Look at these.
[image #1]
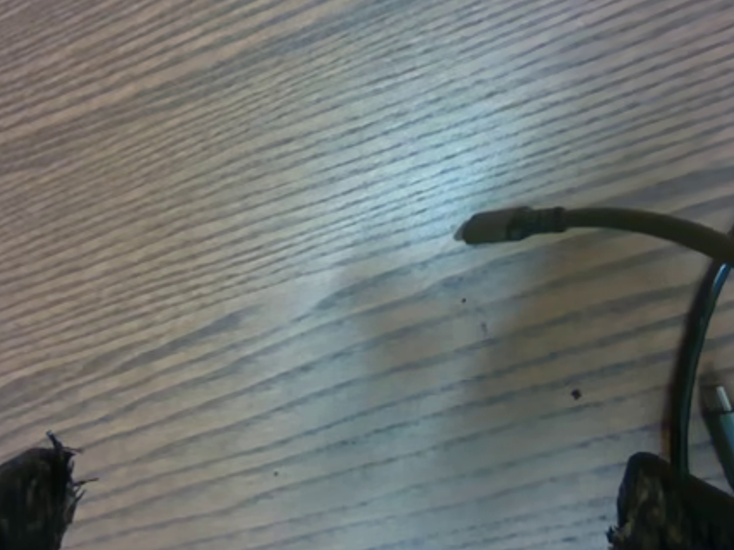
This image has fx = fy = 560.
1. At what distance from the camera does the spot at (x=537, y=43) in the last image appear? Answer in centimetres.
~17.4cm
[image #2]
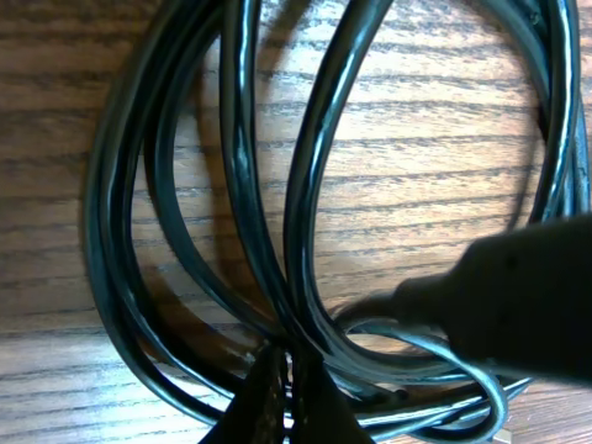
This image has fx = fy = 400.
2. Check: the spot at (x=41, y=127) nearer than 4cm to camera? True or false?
false
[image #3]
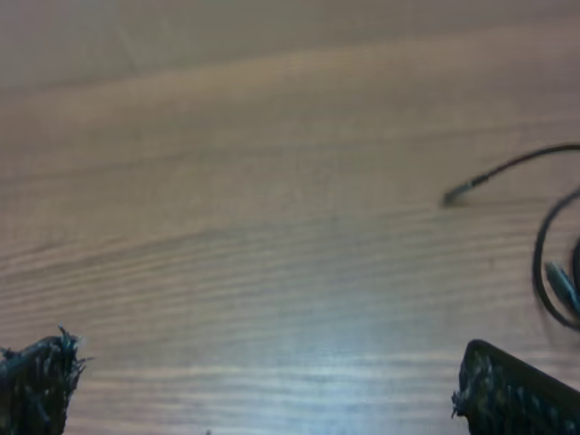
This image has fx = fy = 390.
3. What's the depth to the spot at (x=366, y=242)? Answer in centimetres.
~32.4cm
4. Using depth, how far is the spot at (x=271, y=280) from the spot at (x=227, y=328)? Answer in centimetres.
~5.0cm
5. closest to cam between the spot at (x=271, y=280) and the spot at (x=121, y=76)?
the spot at (x=271, y=280)
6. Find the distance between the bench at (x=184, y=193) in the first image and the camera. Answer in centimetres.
~20.7cm
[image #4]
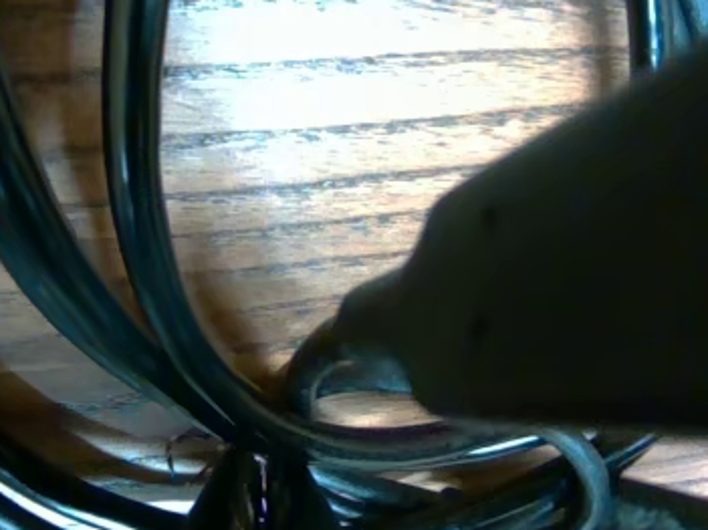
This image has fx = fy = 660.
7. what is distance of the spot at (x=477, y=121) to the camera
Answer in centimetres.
~9.0cm
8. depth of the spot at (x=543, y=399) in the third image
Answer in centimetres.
~7.0cm
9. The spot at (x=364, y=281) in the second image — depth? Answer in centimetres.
~10.0cm
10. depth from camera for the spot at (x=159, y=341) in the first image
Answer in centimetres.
~21.6cm
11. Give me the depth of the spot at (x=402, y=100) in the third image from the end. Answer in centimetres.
~8.1cm
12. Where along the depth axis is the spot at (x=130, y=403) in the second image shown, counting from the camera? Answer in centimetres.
~9.2cm
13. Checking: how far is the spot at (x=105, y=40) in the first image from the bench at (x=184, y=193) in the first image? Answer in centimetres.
~6.7cm
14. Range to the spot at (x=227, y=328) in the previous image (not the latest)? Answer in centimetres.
~29.5cm
